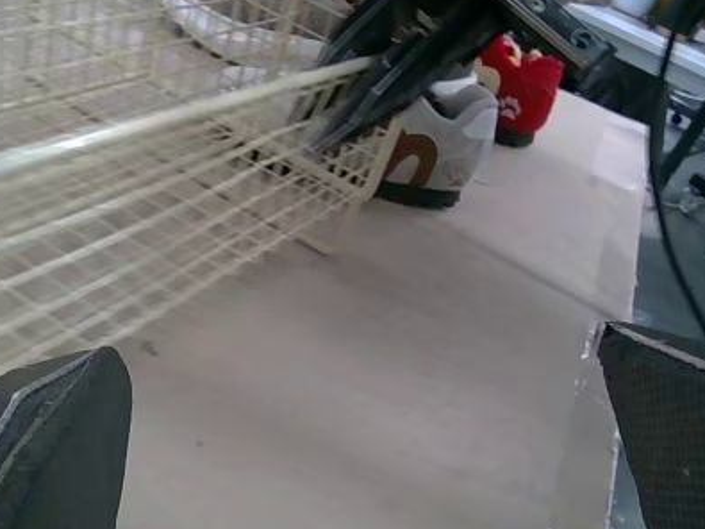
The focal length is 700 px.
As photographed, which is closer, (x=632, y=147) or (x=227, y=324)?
(x=227, y=324)

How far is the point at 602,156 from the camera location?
615 millimetres

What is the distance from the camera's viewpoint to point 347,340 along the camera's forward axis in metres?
0.293

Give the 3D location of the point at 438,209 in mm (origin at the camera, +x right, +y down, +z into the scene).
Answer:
(50, -31, 425)

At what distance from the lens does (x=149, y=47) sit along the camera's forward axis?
1.319 ft

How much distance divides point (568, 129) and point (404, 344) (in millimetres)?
409

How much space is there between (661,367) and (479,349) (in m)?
0.236

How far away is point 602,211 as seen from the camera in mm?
512

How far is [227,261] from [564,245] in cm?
23.2

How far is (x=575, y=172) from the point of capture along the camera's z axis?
0.562 meters

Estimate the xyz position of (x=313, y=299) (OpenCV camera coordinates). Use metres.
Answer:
(-0.017, 0.015, 0.306)

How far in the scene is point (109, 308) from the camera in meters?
0.253

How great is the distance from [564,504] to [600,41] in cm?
17.5

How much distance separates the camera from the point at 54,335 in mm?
231

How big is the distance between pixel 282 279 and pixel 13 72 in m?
0.197

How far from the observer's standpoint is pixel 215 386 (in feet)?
0.797

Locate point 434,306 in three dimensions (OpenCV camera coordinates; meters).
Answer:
(0.038, 0.020, 0.337)

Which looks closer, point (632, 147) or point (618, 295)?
point (618, 295)

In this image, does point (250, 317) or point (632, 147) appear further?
point (632, 147)

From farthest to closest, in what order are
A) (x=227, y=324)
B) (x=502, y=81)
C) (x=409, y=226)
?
(x=502, y=81) → (x=409, y=226) → (x=227, y=324)

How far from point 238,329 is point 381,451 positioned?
2.87 inches

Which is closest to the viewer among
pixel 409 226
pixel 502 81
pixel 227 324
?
pixel 227 324

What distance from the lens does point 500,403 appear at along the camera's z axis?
11.59 inches
